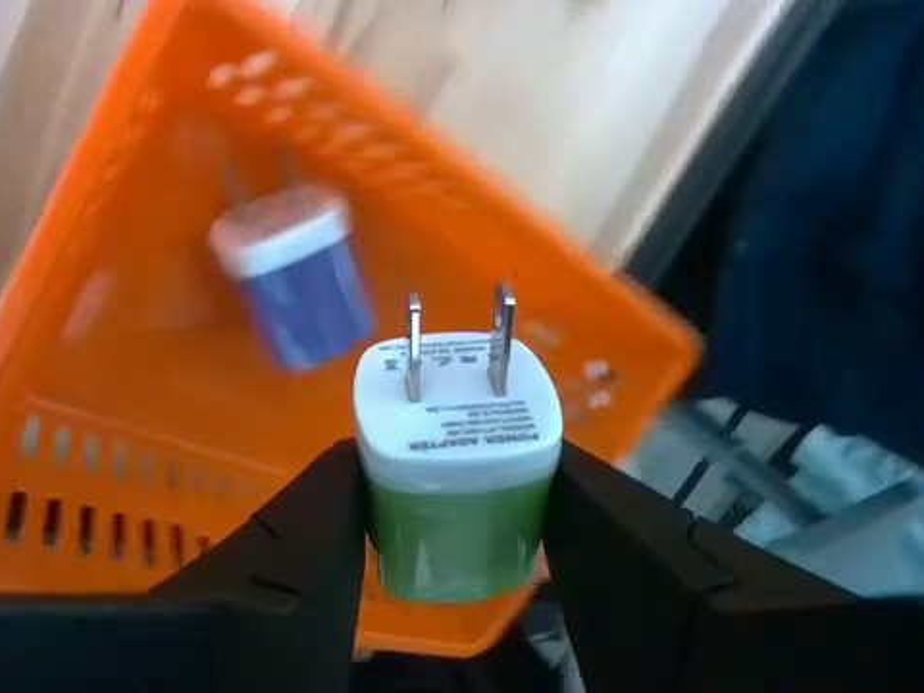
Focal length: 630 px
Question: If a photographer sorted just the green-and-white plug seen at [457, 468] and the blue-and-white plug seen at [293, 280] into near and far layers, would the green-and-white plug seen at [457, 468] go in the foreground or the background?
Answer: the foreground

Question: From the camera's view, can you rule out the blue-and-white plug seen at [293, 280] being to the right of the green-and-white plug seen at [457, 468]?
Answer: yes

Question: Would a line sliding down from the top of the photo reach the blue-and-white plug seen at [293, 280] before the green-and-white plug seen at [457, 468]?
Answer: yes

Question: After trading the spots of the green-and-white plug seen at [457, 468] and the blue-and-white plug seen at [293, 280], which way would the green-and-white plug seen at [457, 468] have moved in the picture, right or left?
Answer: left

